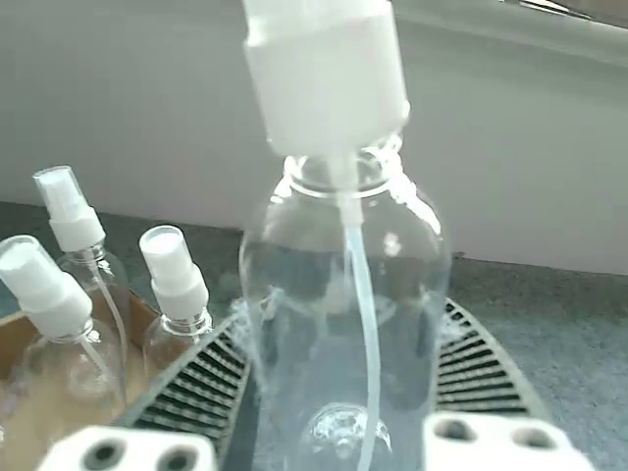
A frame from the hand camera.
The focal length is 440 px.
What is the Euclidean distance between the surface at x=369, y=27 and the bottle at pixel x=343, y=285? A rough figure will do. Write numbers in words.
five centimetres

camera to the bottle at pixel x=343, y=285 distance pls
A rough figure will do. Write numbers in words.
ten centimetres

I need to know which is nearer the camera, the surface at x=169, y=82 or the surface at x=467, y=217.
the surface at x=169, y=82

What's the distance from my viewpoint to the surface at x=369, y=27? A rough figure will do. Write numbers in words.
eight centimetres

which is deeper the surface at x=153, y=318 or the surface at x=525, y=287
the surface at x=525, y=287

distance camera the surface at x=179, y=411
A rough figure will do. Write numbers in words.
nine centimetres

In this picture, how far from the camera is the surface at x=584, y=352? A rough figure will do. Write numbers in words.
forty centimetres

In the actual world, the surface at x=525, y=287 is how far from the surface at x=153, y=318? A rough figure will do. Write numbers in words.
thirty-nine centimetres

